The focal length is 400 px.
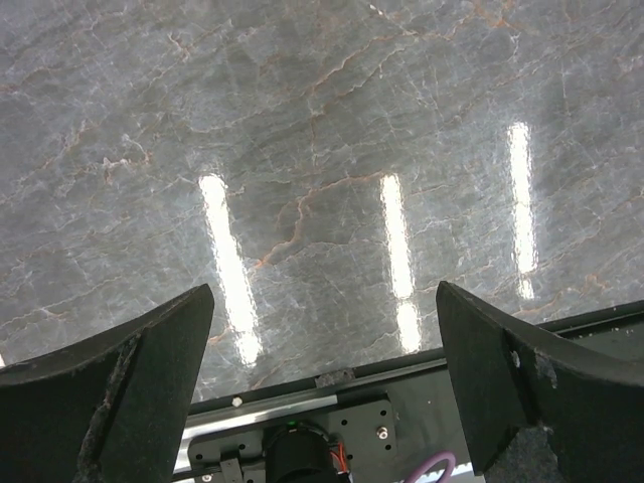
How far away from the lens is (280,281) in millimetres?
360

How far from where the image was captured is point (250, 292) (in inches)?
14.07

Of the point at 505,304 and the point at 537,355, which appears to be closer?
the point at 537,355

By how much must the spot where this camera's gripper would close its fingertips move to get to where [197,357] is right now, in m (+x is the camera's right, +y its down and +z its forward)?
(-0.042, 0.020, -0.018)

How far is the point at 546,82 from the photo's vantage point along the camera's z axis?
0.366 metres

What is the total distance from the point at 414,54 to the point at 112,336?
336mm

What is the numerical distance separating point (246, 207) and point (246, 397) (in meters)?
0.182

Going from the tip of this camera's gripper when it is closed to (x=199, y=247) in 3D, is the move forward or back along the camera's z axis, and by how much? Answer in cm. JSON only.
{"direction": "forward", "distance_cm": 19.4}

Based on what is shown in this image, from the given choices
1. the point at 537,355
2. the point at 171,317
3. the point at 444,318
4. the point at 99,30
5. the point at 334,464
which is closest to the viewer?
the point at 537,355

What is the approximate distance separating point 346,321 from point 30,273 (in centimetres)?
27.5

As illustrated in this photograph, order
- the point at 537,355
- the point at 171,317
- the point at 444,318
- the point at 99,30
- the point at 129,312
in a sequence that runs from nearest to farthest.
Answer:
the point at 537,355 → the point at 171,317 → the point at 444,318 → the point at 99,30 → the point at 129,312

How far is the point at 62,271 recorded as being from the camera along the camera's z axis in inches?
12.96

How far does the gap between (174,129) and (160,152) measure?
22 millimetres

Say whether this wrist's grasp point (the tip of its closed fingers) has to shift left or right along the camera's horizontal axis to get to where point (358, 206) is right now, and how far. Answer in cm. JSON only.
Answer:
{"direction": "right", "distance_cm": 3.0}

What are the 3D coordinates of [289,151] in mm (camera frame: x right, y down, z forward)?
(-33, -79, 340)

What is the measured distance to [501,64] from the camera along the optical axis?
0.356 m

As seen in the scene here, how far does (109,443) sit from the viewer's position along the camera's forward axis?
3.12 inches

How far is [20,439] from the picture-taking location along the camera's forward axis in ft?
0.190

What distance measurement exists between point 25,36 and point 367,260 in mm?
324

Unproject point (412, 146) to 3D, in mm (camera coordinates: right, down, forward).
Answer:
(76, -87, 357)

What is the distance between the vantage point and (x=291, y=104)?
0.334 m

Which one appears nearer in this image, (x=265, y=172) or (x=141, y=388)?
(x=141, y=388)

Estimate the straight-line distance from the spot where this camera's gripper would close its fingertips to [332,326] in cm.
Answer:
23.5

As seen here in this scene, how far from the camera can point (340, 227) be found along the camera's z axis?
14.16 inches

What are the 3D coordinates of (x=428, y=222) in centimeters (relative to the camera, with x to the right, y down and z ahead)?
(9.5, -1.9, 37.2)

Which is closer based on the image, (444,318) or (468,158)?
(444,318)

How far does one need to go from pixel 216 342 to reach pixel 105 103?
0.222m
